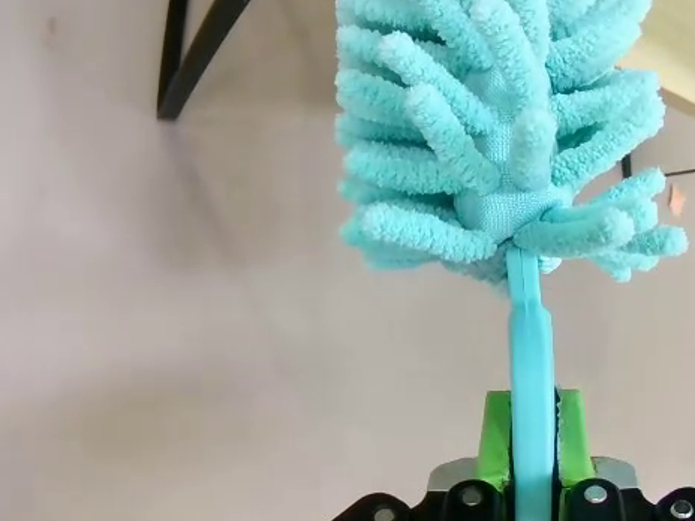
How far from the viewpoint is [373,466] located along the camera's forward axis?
326 mm

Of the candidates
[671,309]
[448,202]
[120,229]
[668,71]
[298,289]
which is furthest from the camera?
[671,309]

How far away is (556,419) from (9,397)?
0.254m

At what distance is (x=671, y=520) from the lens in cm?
7.8

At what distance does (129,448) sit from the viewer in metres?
0.262

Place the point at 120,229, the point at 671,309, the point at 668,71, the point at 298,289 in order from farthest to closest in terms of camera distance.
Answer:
the point at 671,309
the point at 298,289
the point at 120,229
the point at 668,71

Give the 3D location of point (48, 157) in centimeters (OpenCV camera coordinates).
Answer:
(-15.6, -5.4, 25.0)

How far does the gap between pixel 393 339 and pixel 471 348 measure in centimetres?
6.4

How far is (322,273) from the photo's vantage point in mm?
318

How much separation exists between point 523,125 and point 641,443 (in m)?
0.482

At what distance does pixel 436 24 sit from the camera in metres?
0.107

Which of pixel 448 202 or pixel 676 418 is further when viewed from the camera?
pixel 676 418

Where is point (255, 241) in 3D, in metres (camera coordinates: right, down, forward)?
(-0.051, -0.011, 0.300)

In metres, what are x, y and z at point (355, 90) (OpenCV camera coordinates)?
(0.001, -0.039, 0.121)

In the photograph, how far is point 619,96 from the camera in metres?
0.106

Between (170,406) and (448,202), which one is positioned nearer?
(448,202)

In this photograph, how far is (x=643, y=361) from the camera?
45.9 cm

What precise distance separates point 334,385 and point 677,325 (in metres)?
0.390

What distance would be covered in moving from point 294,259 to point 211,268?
0.048m

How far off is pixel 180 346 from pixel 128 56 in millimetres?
161

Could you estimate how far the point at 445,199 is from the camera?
4.78 inches

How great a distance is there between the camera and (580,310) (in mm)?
417

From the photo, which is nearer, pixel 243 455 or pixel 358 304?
pixel 243 455
